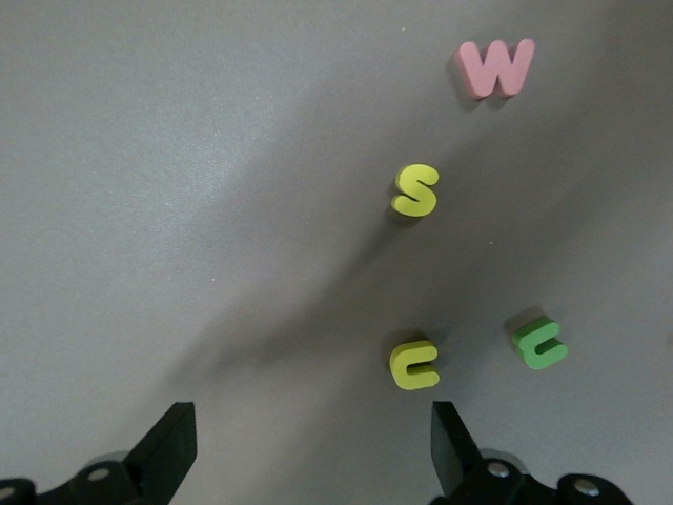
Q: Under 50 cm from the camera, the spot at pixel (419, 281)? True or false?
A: True
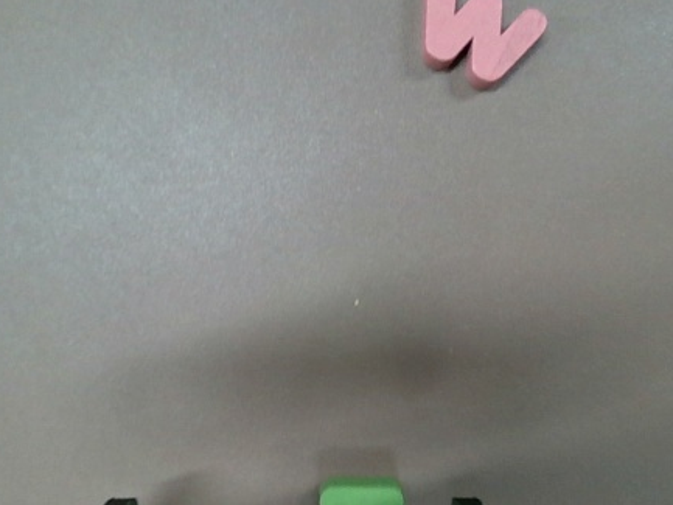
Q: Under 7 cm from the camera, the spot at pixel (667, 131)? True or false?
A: False
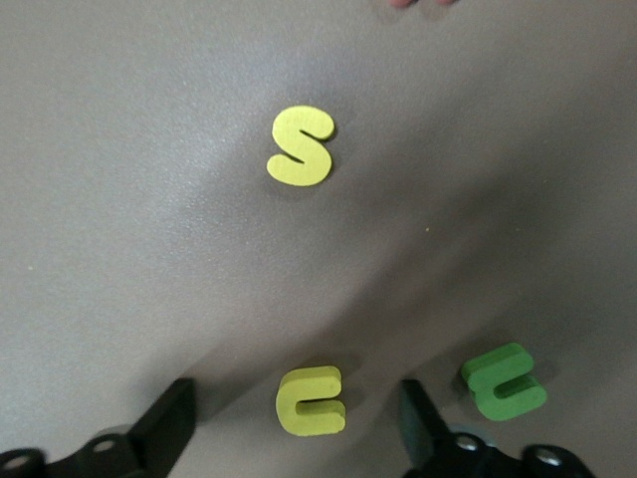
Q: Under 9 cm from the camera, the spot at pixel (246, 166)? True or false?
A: False
